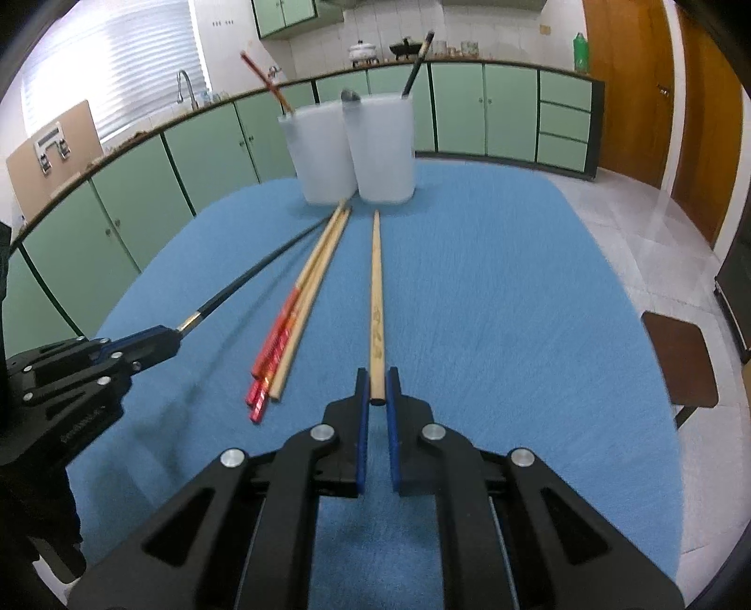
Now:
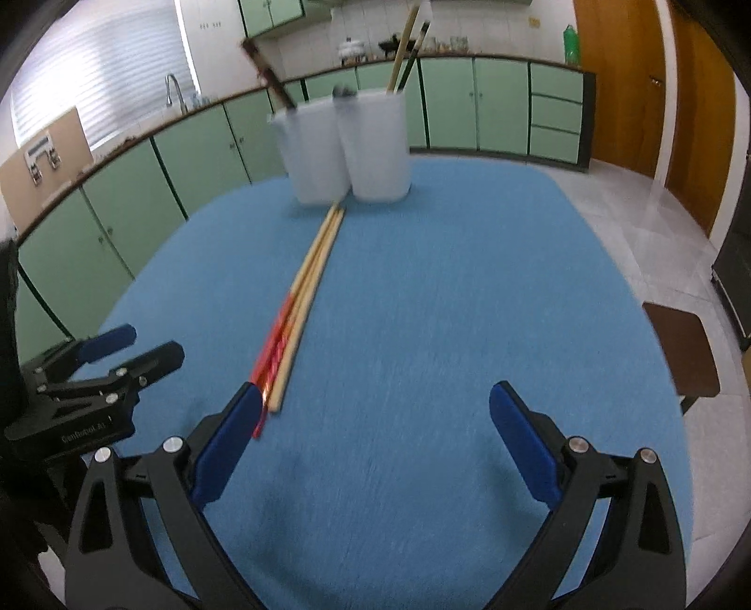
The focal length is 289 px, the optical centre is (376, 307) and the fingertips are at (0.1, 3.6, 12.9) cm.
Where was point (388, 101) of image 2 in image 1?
[395, 106]
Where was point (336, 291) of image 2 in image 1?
[339, 287]
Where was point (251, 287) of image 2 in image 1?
[257, 282]
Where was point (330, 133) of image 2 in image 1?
[338, 134]
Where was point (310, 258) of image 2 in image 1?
[315, 255]
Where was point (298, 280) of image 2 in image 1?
[303, 276]
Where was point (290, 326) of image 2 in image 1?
[293, 319]
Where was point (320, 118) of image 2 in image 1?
[328, 120]
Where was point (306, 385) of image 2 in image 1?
[307, 375]
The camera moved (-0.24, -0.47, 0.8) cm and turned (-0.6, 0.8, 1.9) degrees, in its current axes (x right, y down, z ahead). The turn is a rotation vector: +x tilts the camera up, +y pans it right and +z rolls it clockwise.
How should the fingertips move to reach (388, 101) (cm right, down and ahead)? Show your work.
Same point in image 1: (395, 106)
Lens distortion: too large to triangulate
Estimated depth ~ 22.4 cm
Right of the camera ~ 1.2 cm
Down from the camera ~ -19.6 cm
From the fingertips = (right, down, depth) - fingertips = (1.2, -19.6, 22.4) - (0.1, 3.6, 12.9) = (1.1, -23.2, 9.5) cm
Between the fingers? no
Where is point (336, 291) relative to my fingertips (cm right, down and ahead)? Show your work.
Same point in image 1: (339, 287)
Lens distortion: small
With the camera's turn undone = (339, 287) rotated by (0.6, -0.8, -1.9) degrees = (334, 285)
Parallax in y = 285 - 291 = -6 px, too small to triangulate
Estimated depth ~ 21.8 cm
Right of the camera = (x - centre x) * depth / focal length = (336 - 376) * 21.8 / 289 = -3.0 cm
Down from the camera = (y - centre y) * depth / focal length = (291 - 307) * 21.8 / 289 = -1.2 cm
From the fingertips = (right, down, depth) - fingertips = (-3.0, -1.2, 21.8) - (0.1, 3.6, 12.9) = (-3.1, -4.8, 8.9) cm
Between the fingers? no
